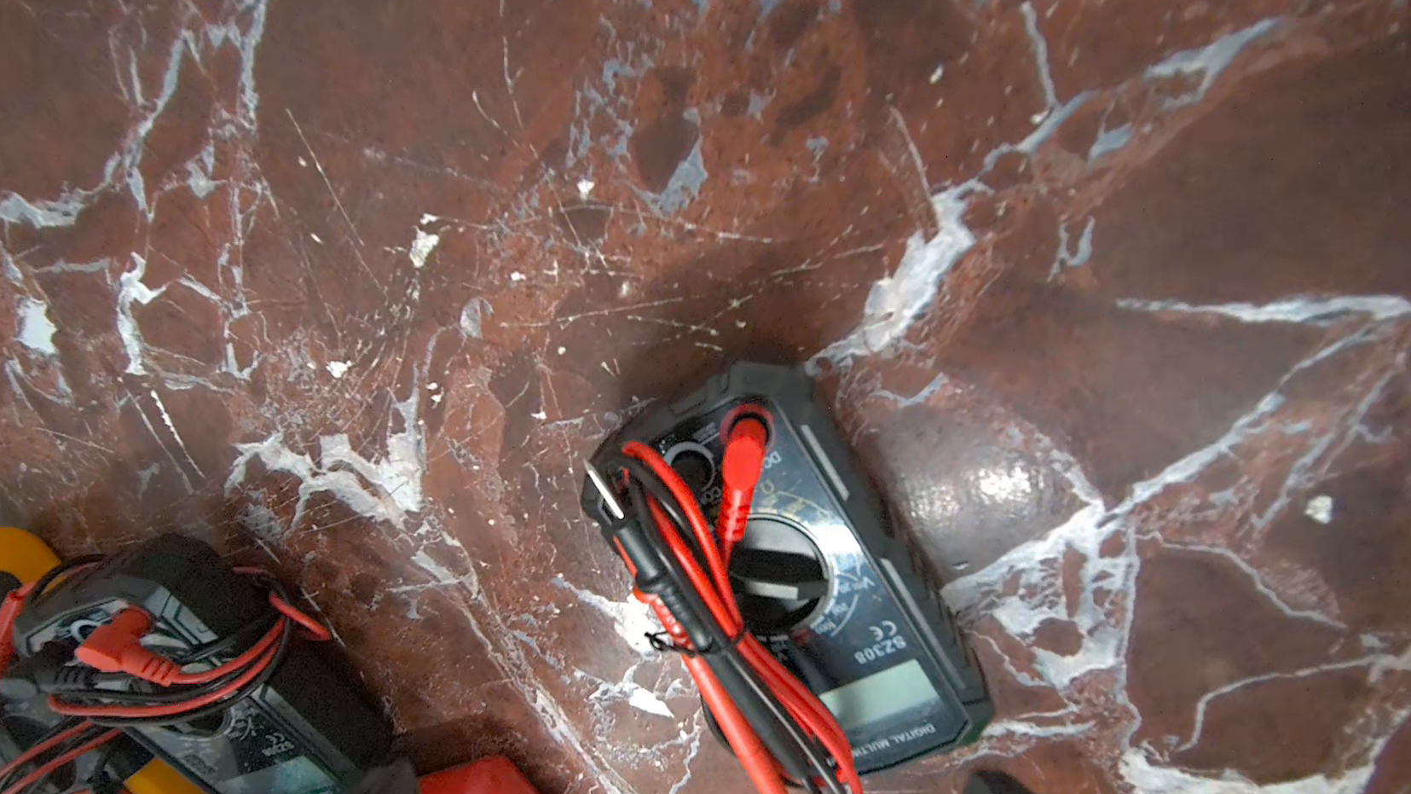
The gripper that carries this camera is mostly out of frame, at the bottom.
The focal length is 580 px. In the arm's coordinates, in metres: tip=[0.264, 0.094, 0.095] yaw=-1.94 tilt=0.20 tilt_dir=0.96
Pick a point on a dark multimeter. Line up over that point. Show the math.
Dark multimeter: pixel (835, 595)
Going straight down, the gripper lands at: (723, 626)
Gap right in the picture: about 0.026 m
Gap up in the picture: about -0.003 m
Picture right, in the arm's axes = (cos(yaw), sin(yaw)) = (cos(-1.94), sin(-1.94)) = (-0.361, -0.933)
Picture up, in the arm's axes = (-sin(yaw), cos(yaw)) = (0.933, -0.361)
Move = gap right * picture right + gap up * picture up = 0.026 * (-0.361, -0.933) + (-0.003) * (0.933, -0.361) = (-0.012, -0.023) m
Goal = tip + move = (0.264, 0.094) + (-0.012, -0.023) = (0.252, 0.071) m
Distance to move = sqrt((-0.012)^2 + (-0.023)^2) = 0.026 m
Lined up already (within 0.02 m)? 0.026 >= 0.02, so no
